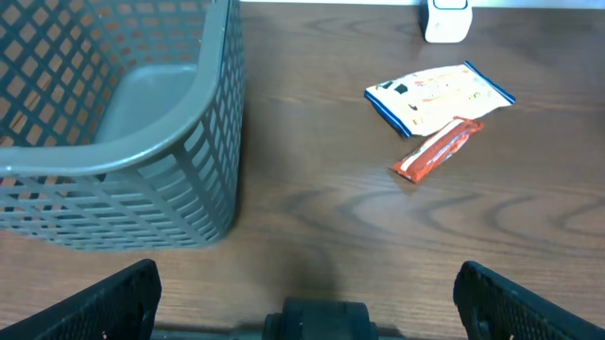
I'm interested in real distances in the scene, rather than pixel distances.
Tell me how far it is between the spot at <116, 195> and the spot at <421, 45>.
Answer:
0.640 metres
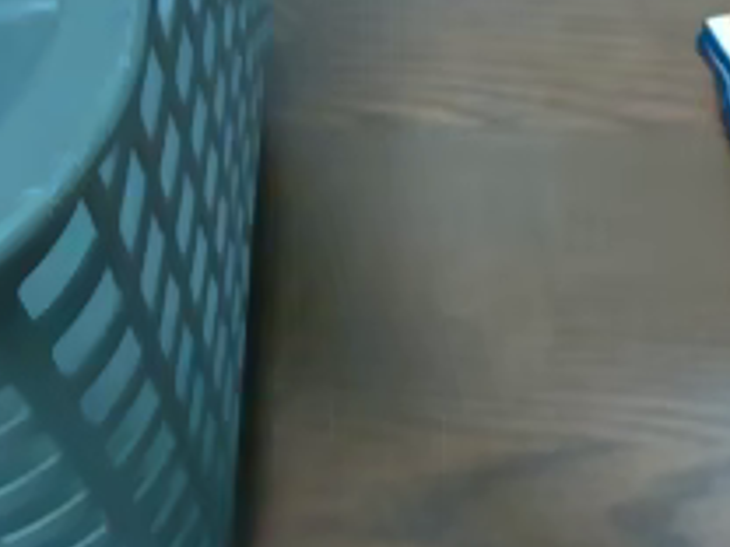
Tell me how far it is between the spot at <184, 264> and the spot at <352, 324>.
Answer:
0.192 metres
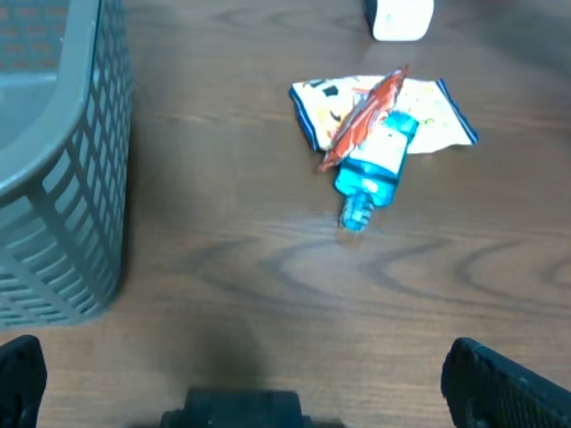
Tell me how far it is between the spot at <489, 420> and the spot at <123, 101>.
Answer:
0.415 metres
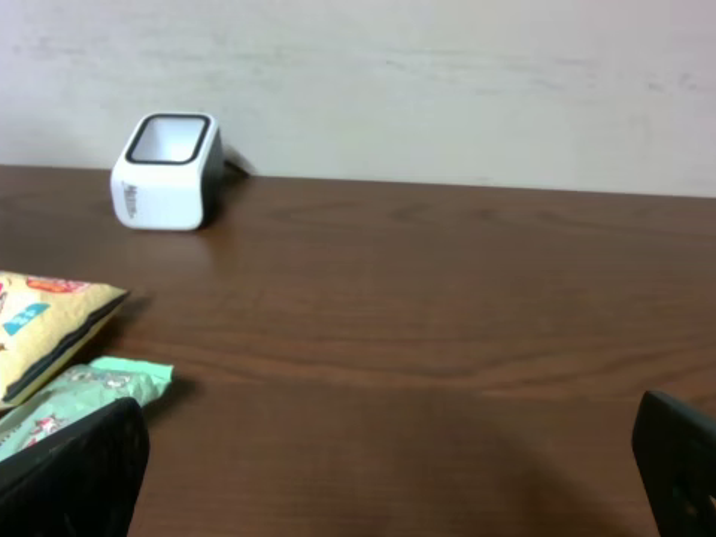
Tell me how far it is between the spot at <399, 264> and the spot at <622, 325>.
Answer:
0.188 metres
